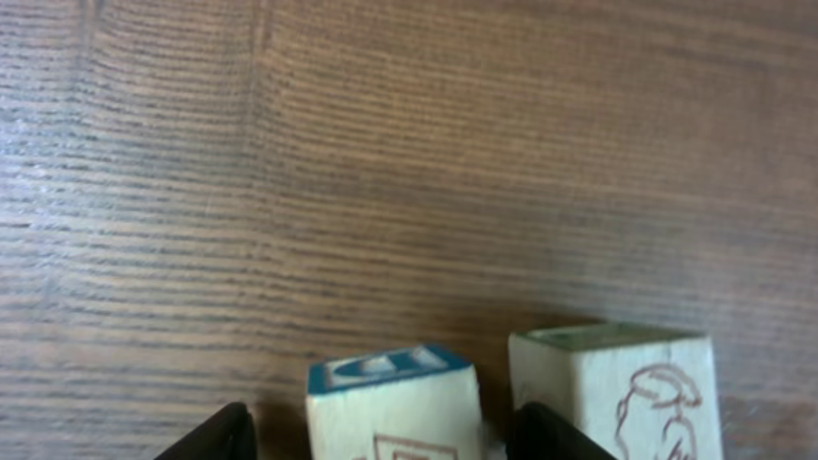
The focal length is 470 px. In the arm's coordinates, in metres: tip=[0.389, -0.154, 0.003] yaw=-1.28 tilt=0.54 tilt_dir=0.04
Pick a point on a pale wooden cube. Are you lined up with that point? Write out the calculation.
Pale wooden cube: pixel (393, 411)
Going straight down, the gripper lands at: (384, 427)
Error right in the picture ≈ -0.001 m
Error up in the picture ≈ 0.008 m
Picture right, in the arm's axes = (cos(yaw), sin(yaw)) = (cos(-1.28), sin(-1.28)) = (0.287, -0.958)
Picture up, in the arm's axes = (-sin(yaw), cos(yaw)) = (0.958, 0.287)
Move = error right × picture right + error up × picture up = -0.001 × (0.287, -0.958) + 0.008 × (0.958, 0.287) = (0.007, 0.003) m
New position = tip + move = (0.389, -0.154) + (0.007, 0.003) = (0.396, -0.151) m
Length of the move = √(0.007² + 0.003²) = 0.008 m
Lined up (within 0.02 m)? 0.008 < 0.02, so yes
